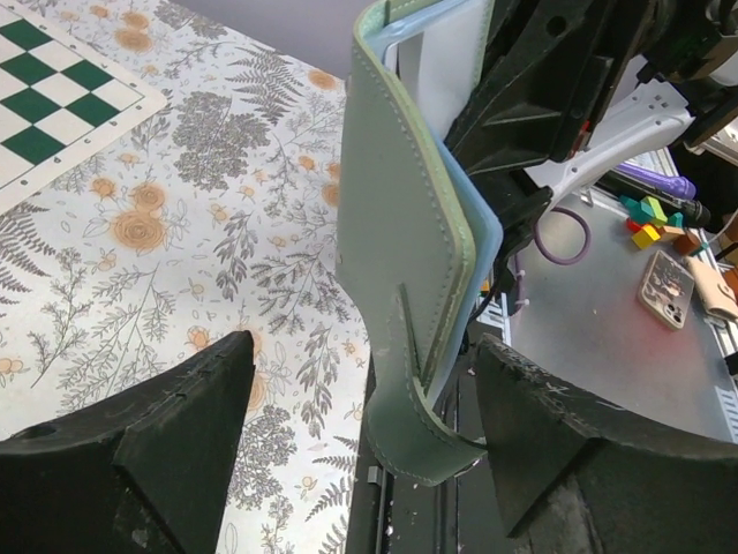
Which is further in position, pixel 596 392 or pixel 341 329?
pixel 596 392

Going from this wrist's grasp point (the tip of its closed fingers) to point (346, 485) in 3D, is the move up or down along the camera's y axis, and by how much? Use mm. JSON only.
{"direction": "down", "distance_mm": 145}

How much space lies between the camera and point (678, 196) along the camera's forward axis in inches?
33.98

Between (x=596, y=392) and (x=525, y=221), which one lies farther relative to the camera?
(x=596, y=392)

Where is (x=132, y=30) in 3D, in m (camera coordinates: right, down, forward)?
(-0.281, -0.292, 0.585)

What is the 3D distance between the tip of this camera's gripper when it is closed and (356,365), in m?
0.314

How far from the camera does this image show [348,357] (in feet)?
1.502

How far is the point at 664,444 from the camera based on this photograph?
6.8 centimetres

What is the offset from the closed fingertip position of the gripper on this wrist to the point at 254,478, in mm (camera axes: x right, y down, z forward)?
(-83, 129, 217)

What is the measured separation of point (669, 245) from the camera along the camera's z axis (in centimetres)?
81.8

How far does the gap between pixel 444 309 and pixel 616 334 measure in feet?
2.004

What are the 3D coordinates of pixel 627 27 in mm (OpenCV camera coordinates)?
(110, -106, 210)

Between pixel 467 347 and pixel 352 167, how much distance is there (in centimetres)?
39.6

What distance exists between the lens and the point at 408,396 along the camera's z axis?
0.117m

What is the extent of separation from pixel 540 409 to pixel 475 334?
17.76 inches

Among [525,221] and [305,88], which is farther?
[305,88]

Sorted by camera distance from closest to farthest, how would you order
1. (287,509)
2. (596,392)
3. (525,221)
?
(287,509)
(525,221)
(596,392)

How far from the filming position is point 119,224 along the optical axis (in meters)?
0.437

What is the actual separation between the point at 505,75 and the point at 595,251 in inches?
23.40

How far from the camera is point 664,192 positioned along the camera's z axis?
85.7 cm

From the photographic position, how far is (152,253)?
0.435 metres

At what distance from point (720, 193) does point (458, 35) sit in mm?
1475

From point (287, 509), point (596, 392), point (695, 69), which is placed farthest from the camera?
point (596, 392)

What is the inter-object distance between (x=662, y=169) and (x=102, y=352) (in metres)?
1.050

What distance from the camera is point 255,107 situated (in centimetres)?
59.8

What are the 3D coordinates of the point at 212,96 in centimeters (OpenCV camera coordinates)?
(-18.3, -21.1, 57.8)

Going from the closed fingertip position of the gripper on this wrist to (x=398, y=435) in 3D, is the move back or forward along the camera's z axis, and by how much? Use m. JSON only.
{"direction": "back", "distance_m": 0.027}
